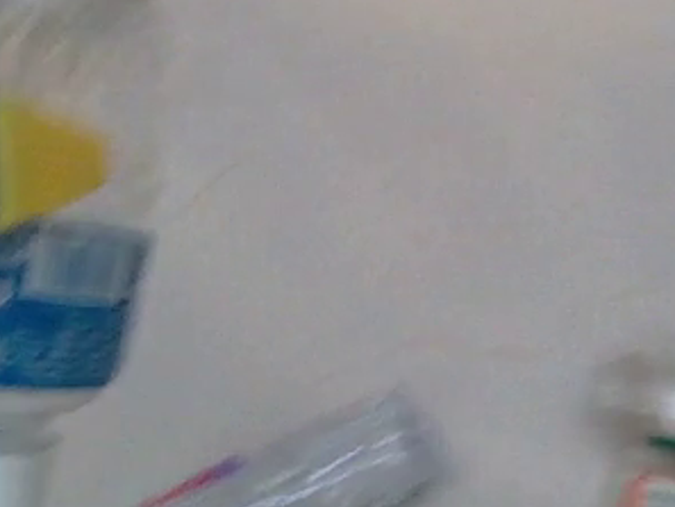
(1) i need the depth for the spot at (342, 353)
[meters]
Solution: 0.504 m
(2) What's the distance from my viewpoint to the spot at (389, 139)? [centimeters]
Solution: 57.2 cm
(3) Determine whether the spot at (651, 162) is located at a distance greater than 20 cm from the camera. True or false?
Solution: True
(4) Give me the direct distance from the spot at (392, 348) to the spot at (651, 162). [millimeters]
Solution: 174 mm
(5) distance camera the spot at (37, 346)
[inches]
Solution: 10.3 in
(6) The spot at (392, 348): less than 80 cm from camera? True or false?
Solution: True
